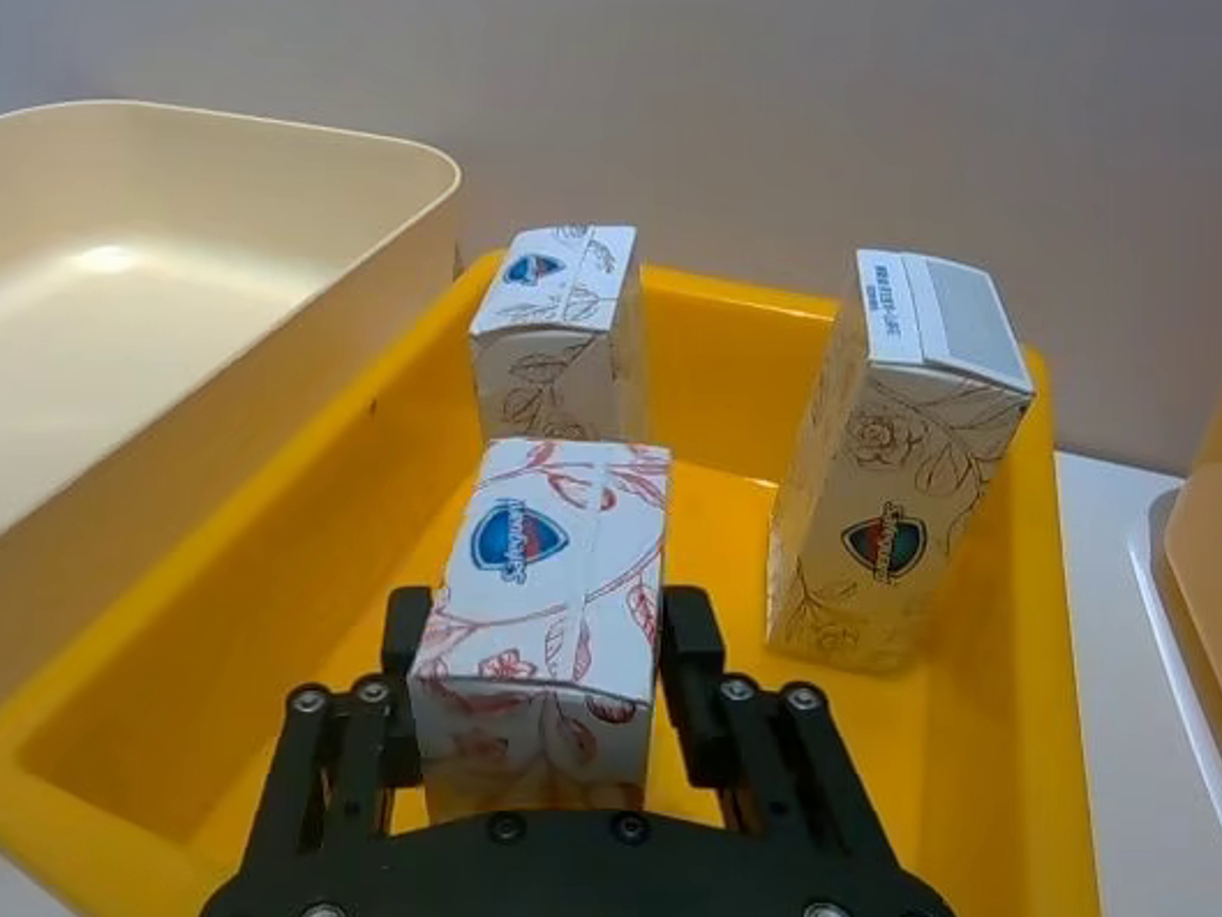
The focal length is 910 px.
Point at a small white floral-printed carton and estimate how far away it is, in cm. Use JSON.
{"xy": [922, 393], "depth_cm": 19.8}
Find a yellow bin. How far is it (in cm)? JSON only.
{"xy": [112, 777], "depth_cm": 18.0}
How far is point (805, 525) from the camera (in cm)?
23.3
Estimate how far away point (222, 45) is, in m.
0.413
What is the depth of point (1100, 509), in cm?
31.6
